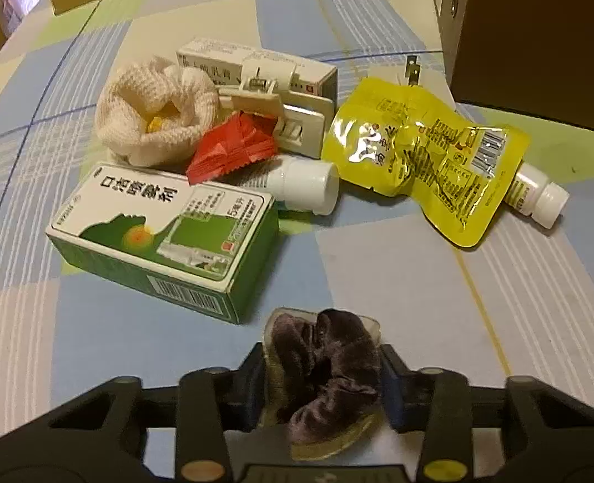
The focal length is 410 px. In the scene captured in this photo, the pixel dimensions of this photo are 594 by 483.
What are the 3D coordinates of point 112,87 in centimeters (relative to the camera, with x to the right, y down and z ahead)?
(-10.2, -8.4, 19.9)

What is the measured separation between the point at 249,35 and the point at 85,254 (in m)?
0.266

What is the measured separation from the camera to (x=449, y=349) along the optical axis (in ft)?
0.579

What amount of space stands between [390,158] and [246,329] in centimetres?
11.8

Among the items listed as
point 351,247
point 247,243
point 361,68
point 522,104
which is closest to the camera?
point 247,243

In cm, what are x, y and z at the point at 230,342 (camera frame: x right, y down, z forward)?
(-3.1, 4.6, 18.6)

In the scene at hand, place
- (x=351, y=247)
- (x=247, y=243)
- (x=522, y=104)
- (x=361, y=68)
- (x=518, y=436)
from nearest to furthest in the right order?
(x=518, y=436), (x=247, y=243), (x=351, y=247), (x=522, y=104), (x=361, y=68)

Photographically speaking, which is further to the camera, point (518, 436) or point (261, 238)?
point (261, 238)

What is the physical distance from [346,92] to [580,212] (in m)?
0.187

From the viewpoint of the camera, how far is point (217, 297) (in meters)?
0.173

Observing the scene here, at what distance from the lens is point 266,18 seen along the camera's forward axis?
376mm

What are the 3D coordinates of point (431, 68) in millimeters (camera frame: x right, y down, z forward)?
(111, -147, 315)

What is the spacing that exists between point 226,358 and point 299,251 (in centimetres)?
6.6

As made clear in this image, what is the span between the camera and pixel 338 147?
22.3cm

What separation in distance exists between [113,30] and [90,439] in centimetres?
46.6

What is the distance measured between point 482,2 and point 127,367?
293 millimetres

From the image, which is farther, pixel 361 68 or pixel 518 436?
pixel 361 68

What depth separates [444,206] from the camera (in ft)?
0.697

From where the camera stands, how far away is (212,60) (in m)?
0.271

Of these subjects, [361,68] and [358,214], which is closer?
[358,214]

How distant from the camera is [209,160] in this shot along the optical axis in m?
0.205

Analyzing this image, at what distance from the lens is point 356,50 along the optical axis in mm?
332

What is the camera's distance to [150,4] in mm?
429
